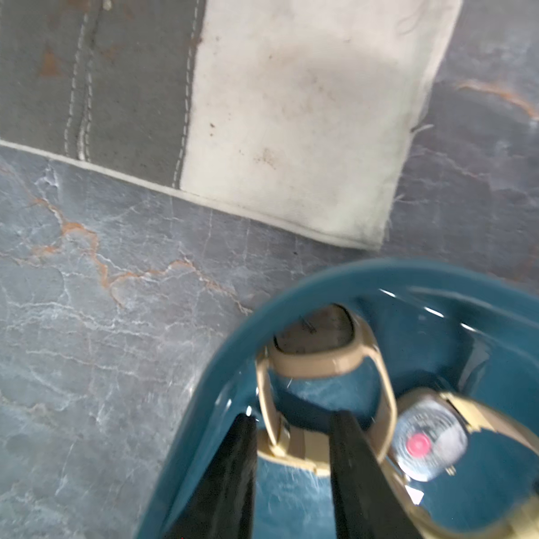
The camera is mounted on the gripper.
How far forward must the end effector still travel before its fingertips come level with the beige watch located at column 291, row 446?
0.6 inches
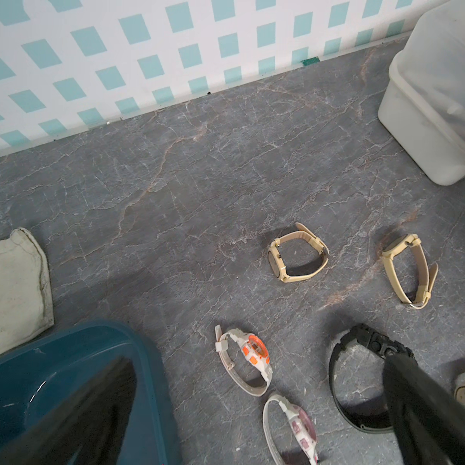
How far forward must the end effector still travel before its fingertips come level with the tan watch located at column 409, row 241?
6.9 inches
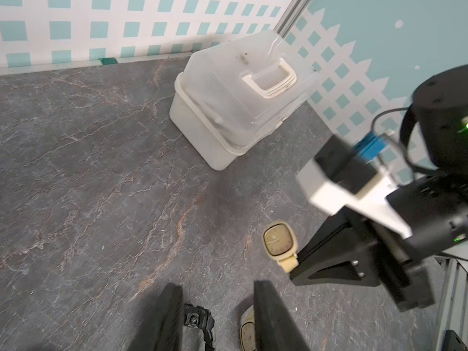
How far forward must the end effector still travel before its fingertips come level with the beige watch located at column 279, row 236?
5.5 inches
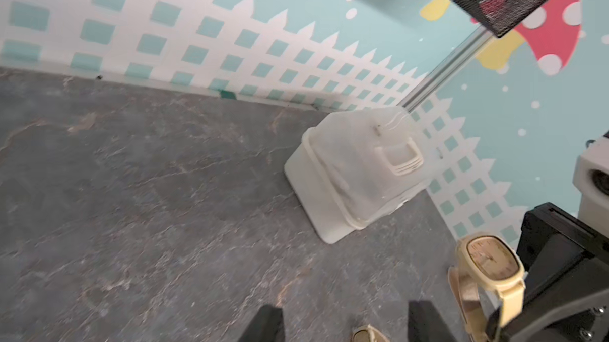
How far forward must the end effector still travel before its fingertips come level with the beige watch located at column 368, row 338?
8.0 inches
